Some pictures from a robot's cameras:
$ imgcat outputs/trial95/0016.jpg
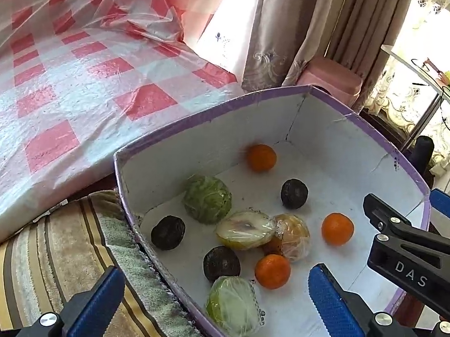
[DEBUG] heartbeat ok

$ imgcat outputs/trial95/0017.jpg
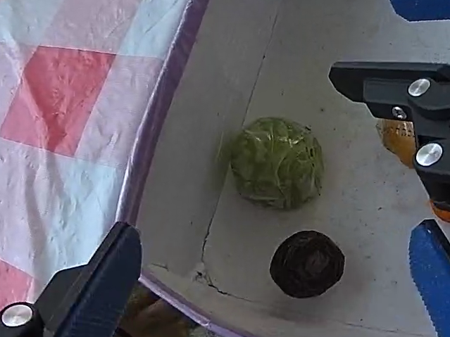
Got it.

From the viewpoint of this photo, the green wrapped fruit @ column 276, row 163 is 254mm away.
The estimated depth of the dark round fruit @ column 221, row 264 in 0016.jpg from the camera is 250mm.
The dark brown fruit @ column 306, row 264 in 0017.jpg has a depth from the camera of 234mm.
